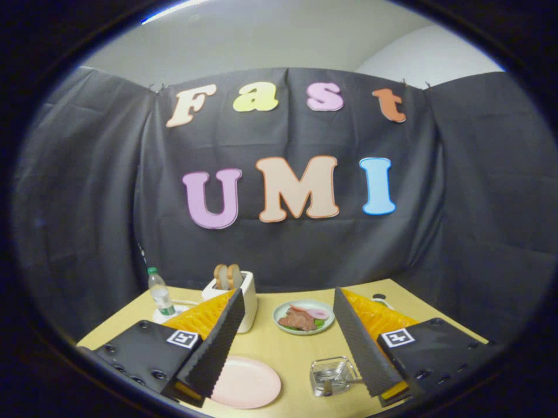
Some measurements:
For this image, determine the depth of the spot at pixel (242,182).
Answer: 0.791 m.
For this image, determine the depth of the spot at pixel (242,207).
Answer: 0.789 m.
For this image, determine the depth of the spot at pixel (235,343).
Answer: 0.379 m.
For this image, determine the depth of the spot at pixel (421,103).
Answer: 0.743 m.
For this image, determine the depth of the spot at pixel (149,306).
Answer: 0.485 m.
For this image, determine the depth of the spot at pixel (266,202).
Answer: 0.787 m.
